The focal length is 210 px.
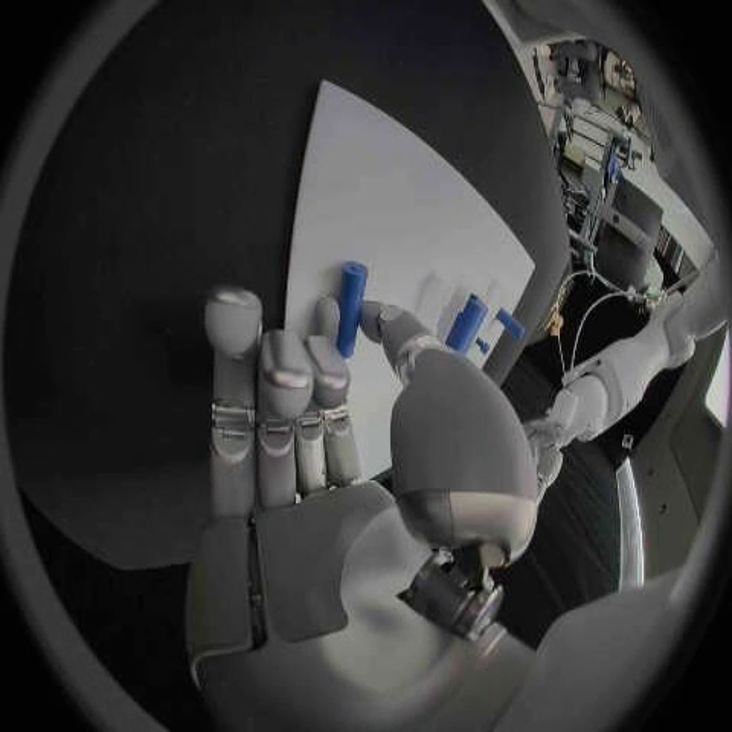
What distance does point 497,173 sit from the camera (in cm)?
12.6

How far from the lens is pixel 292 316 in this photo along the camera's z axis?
11.8 centimetres

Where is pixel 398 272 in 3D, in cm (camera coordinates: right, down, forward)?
(2.8, -5.3, 13.9)

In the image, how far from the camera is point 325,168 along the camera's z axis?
8.2 centimetres

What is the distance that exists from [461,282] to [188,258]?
21.4 cm

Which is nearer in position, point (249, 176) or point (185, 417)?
point (249, 176)

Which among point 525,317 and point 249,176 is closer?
point 249,176

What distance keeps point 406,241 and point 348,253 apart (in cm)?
4.3

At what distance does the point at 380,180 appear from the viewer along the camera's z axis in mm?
97

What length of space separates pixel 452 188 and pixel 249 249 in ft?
0.453

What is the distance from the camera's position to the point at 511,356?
513 mm

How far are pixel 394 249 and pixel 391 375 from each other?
10.5 centimetres

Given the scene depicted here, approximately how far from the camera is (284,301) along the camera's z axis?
11.5 centimetres

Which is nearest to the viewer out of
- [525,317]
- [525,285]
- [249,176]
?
[249,176]

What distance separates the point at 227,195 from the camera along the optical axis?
0.071 m

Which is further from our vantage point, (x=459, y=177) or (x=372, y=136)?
(x=459, y=177)

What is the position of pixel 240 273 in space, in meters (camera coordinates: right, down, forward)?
(-0.063, -0.039, 0.094)

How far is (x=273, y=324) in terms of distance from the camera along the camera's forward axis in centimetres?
11.9

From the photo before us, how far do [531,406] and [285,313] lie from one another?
2321 mm

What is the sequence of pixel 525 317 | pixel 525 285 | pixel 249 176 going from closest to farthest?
pixel 249 176 → pixel 525 285 → pixel 525 317

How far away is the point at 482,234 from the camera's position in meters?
0.157

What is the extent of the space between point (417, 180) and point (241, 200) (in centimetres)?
10.1

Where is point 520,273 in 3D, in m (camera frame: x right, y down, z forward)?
(0.248, -0.112, 0.244)
